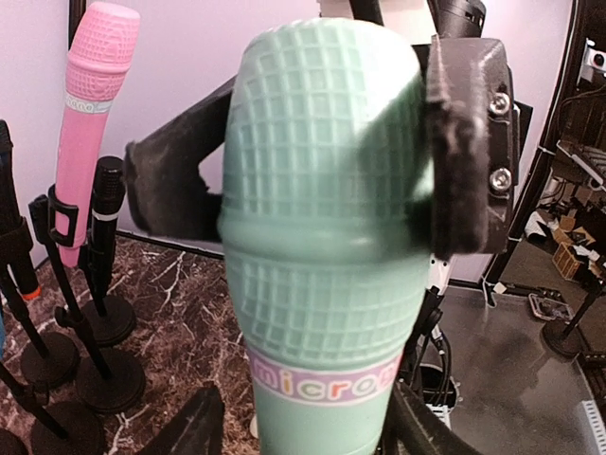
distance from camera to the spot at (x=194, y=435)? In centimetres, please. approx. 6.3 centimetres
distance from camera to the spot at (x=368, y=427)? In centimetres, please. approx. 6.4 centimetres
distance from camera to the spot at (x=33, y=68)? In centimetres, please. approx. 45.2 centimetres
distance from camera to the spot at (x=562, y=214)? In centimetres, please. approx. 270.0 centimetres
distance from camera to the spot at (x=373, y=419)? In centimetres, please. approx. 6.4 centimetres
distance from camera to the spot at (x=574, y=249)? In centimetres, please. approx. 215.7 centimetres
